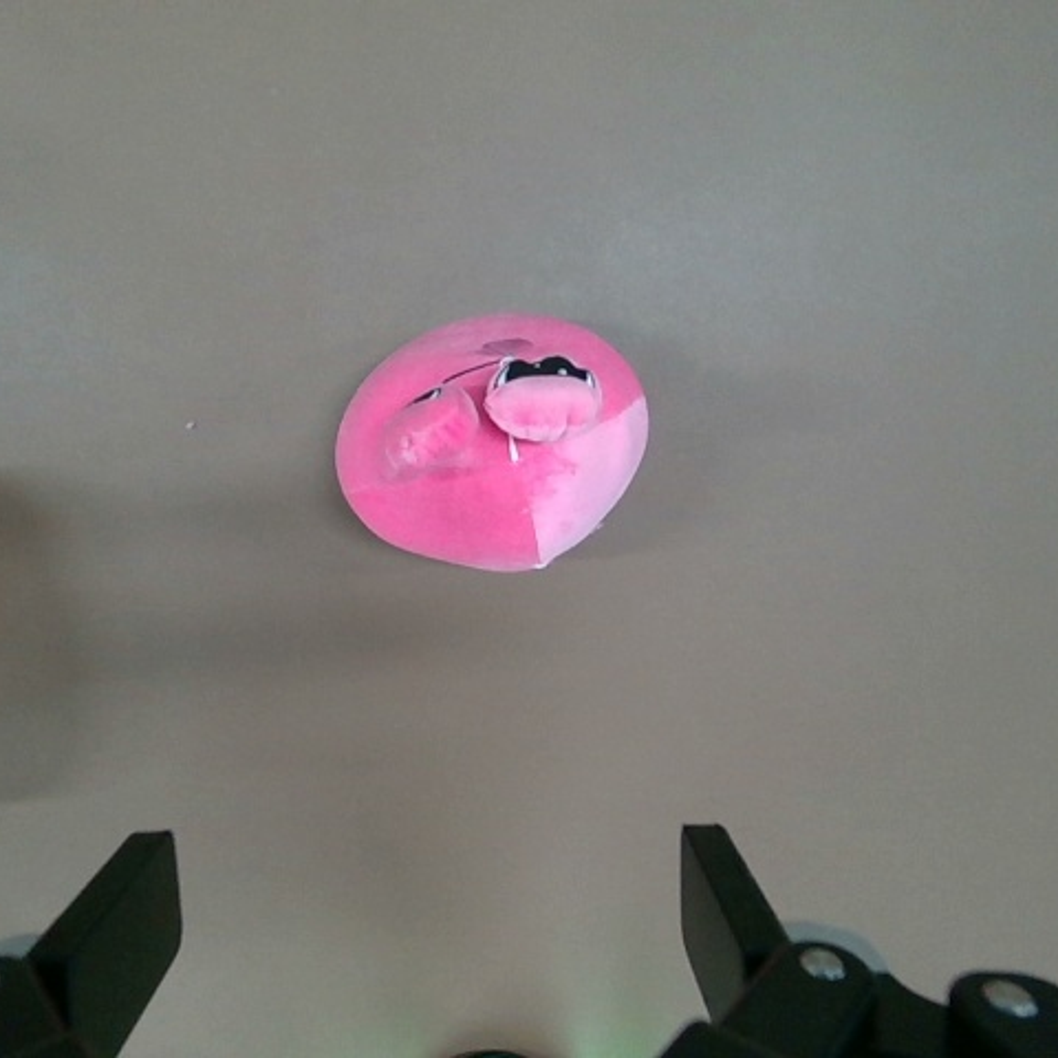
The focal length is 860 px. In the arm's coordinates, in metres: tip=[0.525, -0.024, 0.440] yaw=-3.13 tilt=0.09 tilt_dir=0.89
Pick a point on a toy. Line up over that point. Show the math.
Toy: at (490, 446)
Going straight down, the gripper lands at: (495, 535)
Offset right in the picture ≈ 0.000 m
Offset up in the picture ≈ 0.051 m
Picture right, in the arm's axes = (cos(yaw), sin(yaw)) = (cos(-3.13), sin(-3.13)) = (-1.000, -0.012)
Picture up, in the arm's axes = (-sin(yaw), cos(yaw)) = (0.012, -1.000)
Move = offset right * picture right + offset up * picture up = 0.000 * (-1.000, -0.012) + 0.051 * (0.012, -1.000) = (0.001, -0.051) m
New position = tip + move = (0.525, -0.024) + (0.001, -0.051) = (0.526, -0.075) m
Length of the move = sqrt(0.001^2 + (-0.051)^2) = 0.051 m
Lined up before moving (within 0.02 m)? 0.051 >= 0.02, so no
